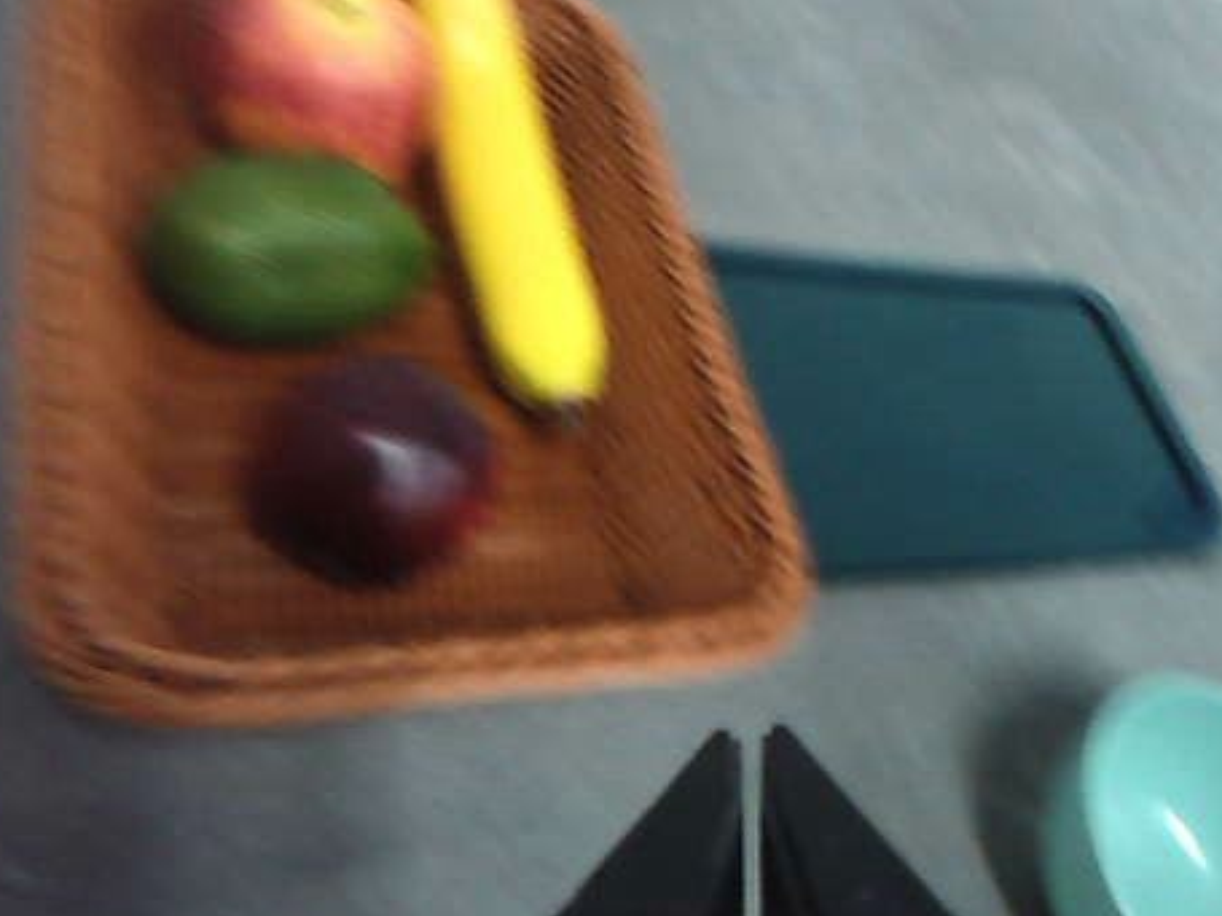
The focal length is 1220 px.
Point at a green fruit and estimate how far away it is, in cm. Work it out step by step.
Pixel: (286, 245)
Edges: (287, 154), (287, 342)
Span in pixels = 342 - 154 = 188 px
True span ≈ 5.3 cm
Depth = focal length · true span / span in pixels = 1220 · 5.3 / 188 = 34.4 cm
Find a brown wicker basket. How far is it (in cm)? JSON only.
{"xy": [683, 535], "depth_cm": 37.3}
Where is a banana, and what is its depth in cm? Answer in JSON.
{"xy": [498, 132], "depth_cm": 41.0}
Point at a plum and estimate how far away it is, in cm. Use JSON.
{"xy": [377, 474], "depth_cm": 30.6}
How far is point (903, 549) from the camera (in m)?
0.461
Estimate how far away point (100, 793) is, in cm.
29.6
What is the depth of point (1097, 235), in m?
0.667
